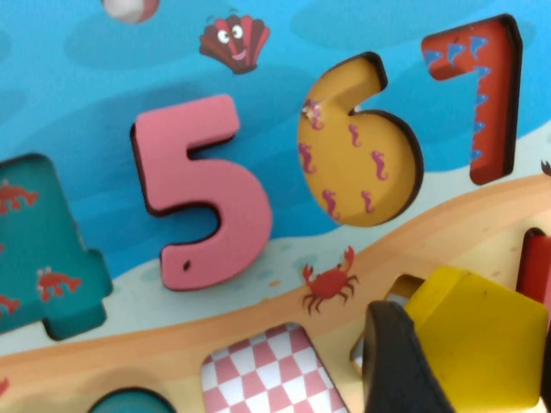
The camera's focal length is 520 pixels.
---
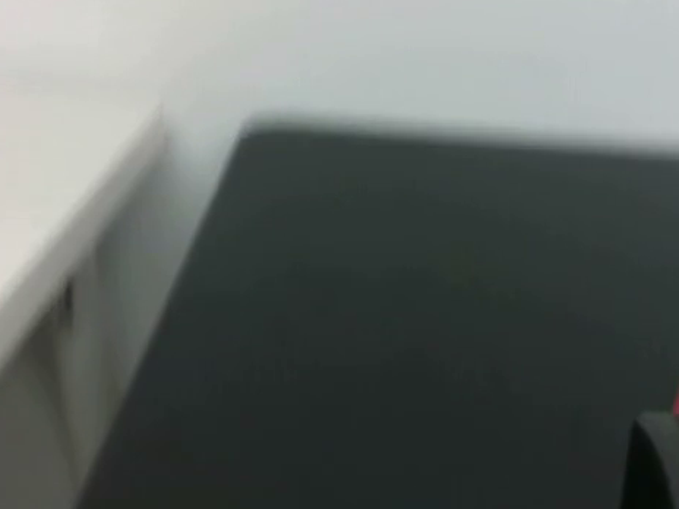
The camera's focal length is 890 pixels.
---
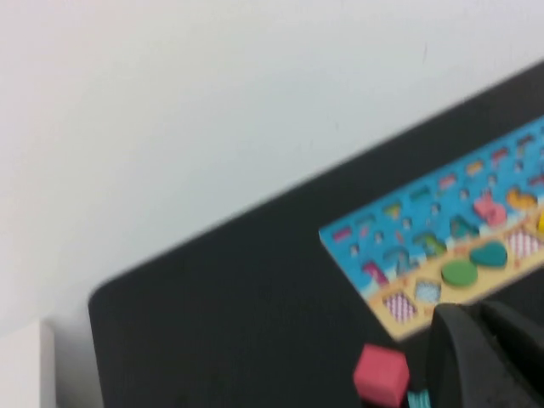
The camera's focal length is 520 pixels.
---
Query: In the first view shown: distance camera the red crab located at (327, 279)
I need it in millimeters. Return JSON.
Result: {"estimate_mm": 118}
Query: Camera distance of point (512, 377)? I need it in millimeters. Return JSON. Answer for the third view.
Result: {"estimate_mm": 82}
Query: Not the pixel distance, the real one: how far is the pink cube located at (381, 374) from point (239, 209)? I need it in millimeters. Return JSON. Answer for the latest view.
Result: {"estimate_mm": 299}
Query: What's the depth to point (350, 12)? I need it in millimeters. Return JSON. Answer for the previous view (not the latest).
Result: {"estimate_mm": 582}
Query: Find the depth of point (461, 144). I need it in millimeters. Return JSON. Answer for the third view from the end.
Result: {"estimate_mm": 128}
